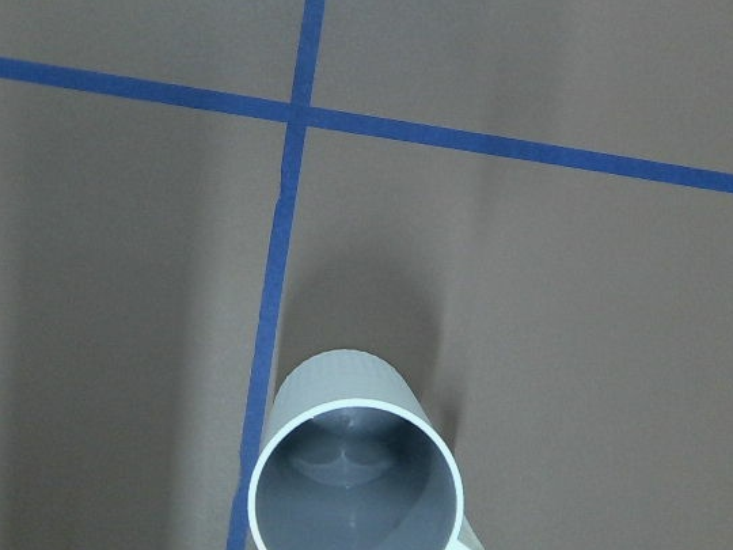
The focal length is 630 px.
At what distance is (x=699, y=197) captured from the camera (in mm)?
340

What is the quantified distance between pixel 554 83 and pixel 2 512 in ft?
1.194

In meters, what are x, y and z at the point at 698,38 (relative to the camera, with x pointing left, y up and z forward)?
(-0.174, 0.124, 0.330)

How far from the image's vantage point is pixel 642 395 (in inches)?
13.79

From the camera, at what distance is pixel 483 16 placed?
1.043 feet

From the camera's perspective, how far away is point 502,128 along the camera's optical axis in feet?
1.068

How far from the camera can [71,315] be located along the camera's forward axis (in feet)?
1.037

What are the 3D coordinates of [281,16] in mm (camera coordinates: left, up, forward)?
(42, 129, 309)

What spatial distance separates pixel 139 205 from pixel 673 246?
282 mm

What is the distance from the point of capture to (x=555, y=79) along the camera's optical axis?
0.325 metres

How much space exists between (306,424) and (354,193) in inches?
4.83

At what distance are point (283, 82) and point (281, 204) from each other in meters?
0.061

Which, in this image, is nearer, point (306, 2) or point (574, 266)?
point (306, 2)

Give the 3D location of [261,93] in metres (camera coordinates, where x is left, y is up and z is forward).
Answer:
(0.053, 0.092, 0.312)

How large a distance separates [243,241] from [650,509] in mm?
270

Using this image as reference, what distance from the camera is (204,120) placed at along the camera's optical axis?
311 millimetres

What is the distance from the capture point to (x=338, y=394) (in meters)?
0.247

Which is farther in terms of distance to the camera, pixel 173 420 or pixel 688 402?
pixel 688 402

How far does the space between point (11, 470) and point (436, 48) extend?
30.9 centimetres

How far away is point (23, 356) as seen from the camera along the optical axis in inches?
12.45
